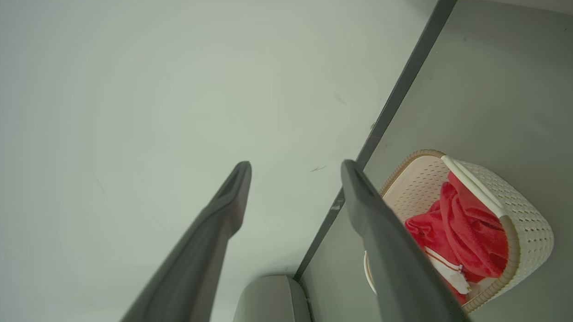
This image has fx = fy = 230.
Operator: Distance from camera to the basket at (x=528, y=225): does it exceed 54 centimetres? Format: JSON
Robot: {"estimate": false}
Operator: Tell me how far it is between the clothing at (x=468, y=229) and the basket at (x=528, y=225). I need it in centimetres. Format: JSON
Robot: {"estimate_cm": 6.4}
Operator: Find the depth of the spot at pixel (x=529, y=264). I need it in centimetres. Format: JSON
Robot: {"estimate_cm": 26.3}
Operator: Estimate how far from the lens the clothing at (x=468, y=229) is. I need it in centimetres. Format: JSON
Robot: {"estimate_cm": 30.7}
